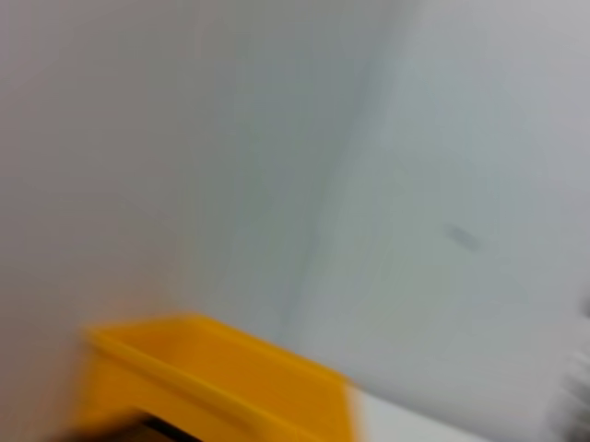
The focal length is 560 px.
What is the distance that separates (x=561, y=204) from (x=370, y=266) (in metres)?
0.28

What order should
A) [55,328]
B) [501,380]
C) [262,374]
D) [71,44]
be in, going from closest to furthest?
[71,44], [55,328], [262,374], [501,380]

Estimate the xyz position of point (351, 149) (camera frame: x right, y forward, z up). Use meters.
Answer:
(0.083, 0.739, 0.097)

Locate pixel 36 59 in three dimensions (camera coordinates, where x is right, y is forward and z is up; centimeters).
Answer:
(-14.8, 33.2, 9.6)

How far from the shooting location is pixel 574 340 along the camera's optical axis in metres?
0.75

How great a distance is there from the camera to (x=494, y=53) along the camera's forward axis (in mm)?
814

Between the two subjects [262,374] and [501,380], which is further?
[501,380]

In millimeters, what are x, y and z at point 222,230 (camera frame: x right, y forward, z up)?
(-63, 530, -7)

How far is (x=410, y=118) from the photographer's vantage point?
0.85m

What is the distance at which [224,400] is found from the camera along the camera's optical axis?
41.6 cm

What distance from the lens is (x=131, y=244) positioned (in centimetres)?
43.6

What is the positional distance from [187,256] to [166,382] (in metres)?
0.11

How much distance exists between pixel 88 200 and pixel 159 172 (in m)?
0.07

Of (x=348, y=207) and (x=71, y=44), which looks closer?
(x=71, y=44)

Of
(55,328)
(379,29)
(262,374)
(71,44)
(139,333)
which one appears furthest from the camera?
(379,29)

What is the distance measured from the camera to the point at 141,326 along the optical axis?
1.551 ft

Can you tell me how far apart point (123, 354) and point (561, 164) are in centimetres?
62.6

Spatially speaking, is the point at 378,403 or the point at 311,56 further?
the point at 378,403

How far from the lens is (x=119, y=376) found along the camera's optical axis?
45.0cm

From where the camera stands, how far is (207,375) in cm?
55.5

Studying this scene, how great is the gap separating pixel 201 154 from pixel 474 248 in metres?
0.48

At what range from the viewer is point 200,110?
46.1 cm

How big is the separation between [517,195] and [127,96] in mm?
587
